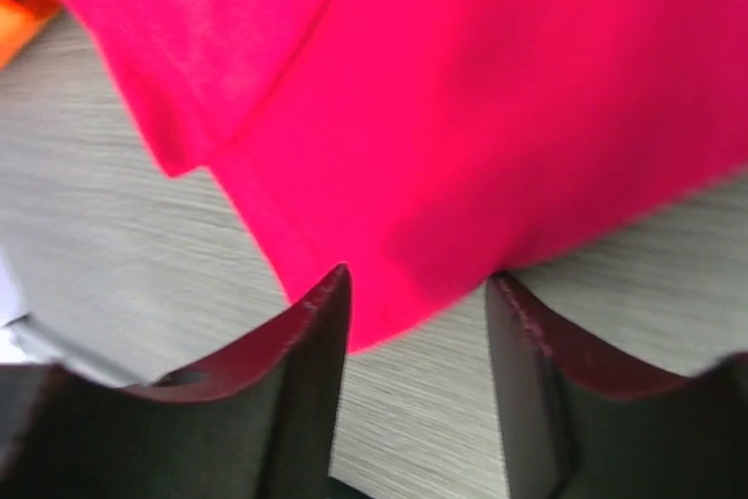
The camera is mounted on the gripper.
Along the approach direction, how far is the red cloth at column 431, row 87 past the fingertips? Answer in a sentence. The fingertips would draw even with the red cloth after a forward move of 3.2 centimeters.
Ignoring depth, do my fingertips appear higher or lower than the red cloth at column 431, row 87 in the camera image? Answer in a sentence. The fingertips are lower in the camera image.
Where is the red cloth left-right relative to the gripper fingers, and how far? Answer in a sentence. Measured left/right from the fingertips, the red cloth sits 0.3 centimeters to the right.
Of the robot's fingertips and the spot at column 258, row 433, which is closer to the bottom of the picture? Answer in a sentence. The spot at column 258, row 433 is closer to the bottom edge than the robot's fingertips.
